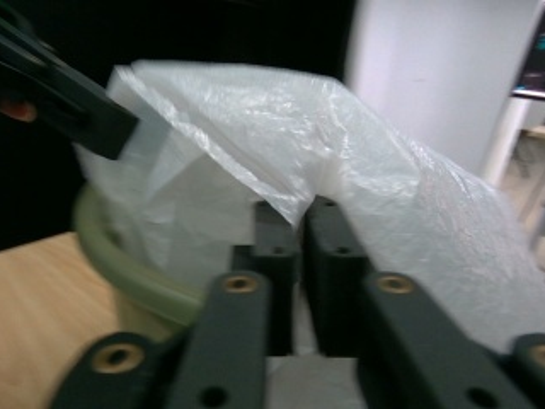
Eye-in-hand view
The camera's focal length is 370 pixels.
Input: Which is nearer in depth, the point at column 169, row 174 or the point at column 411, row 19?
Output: The point at column 169, row 174
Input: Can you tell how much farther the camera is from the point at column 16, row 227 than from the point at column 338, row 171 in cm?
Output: 96.8 centimeters
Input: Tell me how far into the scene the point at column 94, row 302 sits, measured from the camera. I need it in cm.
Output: 39.7 centimeters
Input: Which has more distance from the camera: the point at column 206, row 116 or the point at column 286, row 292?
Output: The point at column 206, row 116
